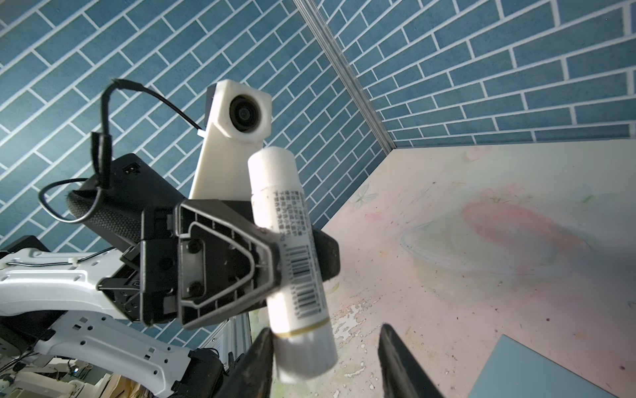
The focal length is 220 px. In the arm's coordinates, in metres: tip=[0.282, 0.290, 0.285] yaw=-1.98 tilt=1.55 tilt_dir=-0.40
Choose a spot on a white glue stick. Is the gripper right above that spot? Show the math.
White glue stick: pixel (305, 354)
Spot straight below the gripper: (321, 336)
Offset right in the picture ≈ -0.004 m
Offset up in the picture ≈ -0.008 m
Picture right, in the arm's axes = (cos(yaw), sin(yaw)) = (cos(-1.98), sin(-1.98)) = (-0.398, -0.917)
Picture up, in the arm's axes = (-sin(yaw), cos(yaw)) = (0.917, -0.398)
Move = offset right × picture right + offset up × picture up = -0.004 × (-0.398, -0.917) + (-0.008) × (0.917, -0.398) = (-0.006, 0.007) m
Target = tip + move = (0.282, 0.290) + (-0.006, 0.007) = (0.276, 0.297) m
Length of the move = √((-0.006)² + 0.007²) = 0.009 m
Lined up (within 0.02 m)? 0.009 < 0.02, so yes
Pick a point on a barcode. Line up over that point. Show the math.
Barcode: pixel (301, 278)
Spot straight below the gripper: (321, 336)
Offset right in the picture ≈ 0.007 m (measured parallel to the ground, though from here the point appears left of the landing spot)
Offset up in the picture ≈ 0.009 m
Picture right, in the arm's axes = (cos(yaw), sin(yaw)) = (cos(-1.98), sin(-1.98)) = (-0.398, -0.917)
Picture up, in the arm's axes = (-sin(yaw), cos(yaw)) = (0.917, -0.398)
Move = offset right × picture right + offset up × picture up = 0.007 × (-0.398, -0.917) + 0.009 × (0.917, -0.398) = (0.005, -0.010) m
Target = tip + move = (0.282, 0.290) + (0.005, -0.010) = (0.287, 0.280) m
Length of the move = √(0.005² + (-0.010)²) = 0.011 m
Lined up already (within 0.02 m)? 0.011 < 0.02, so yes
